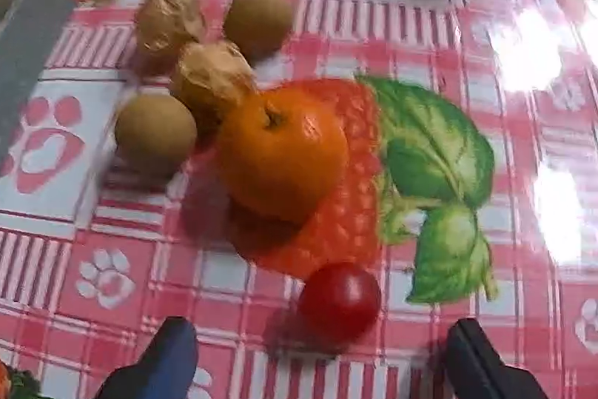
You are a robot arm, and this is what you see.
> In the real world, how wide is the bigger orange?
0.035 meters
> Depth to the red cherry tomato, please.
0.110 meters
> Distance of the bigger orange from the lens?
0.115 meters
